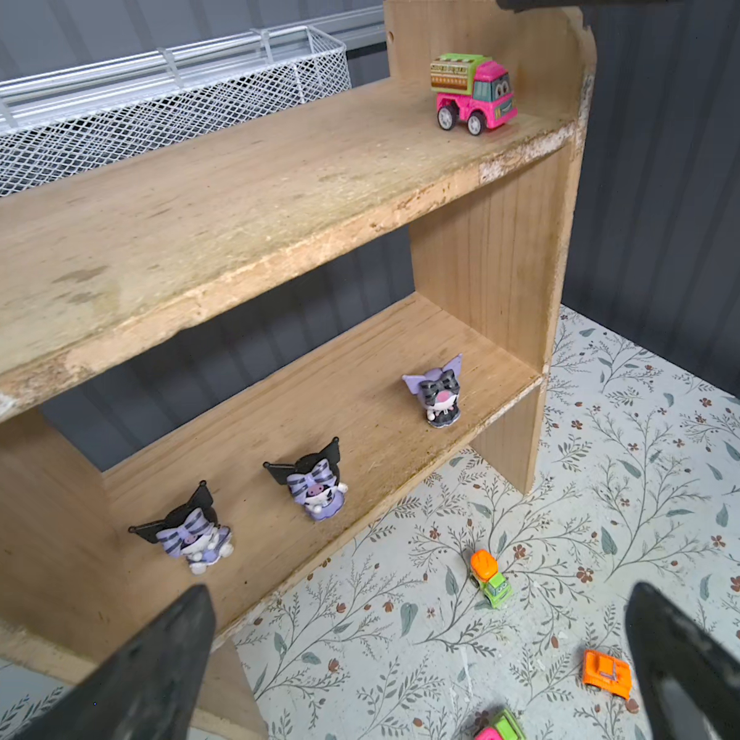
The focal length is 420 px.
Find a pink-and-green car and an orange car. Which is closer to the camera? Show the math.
Pink-and-green car: at (469, 81), depth ≈ 24.0 cm
Orange car: at (605, 671), depth ≈ 39.3 cm
Depths: 24.0 < 39.3
Closer to the camera: pink-and-green car
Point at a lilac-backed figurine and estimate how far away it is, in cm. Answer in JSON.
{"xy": [436, 386], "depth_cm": 33.9}
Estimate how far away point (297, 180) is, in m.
0.231
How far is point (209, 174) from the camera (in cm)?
25.0
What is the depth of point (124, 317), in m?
0.156
